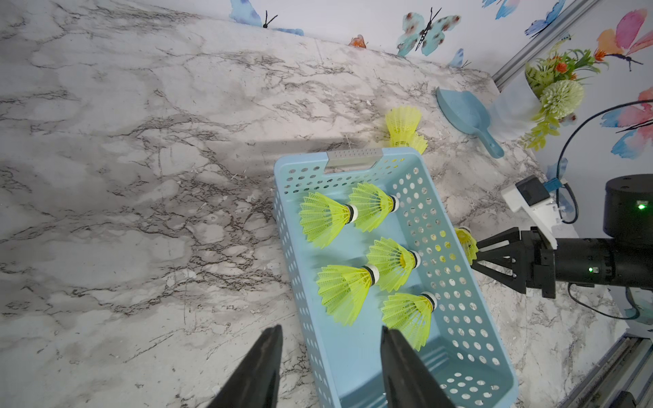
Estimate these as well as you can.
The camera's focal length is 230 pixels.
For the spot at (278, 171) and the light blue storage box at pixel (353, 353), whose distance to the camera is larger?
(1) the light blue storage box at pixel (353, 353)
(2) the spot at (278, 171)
(1)
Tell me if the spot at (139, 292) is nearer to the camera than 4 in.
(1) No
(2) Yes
(1)
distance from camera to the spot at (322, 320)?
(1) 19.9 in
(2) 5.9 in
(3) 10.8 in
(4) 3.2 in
(3)
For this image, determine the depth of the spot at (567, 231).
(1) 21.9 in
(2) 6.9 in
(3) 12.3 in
(1)
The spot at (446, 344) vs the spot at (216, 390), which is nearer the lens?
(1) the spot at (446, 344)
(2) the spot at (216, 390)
(2)
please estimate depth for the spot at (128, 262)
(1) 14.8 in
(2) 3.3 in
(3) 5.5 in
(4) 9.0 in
(4)
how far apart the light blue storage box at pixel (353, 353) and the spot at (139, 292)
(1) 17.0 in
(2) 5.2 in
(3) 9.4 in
(3)
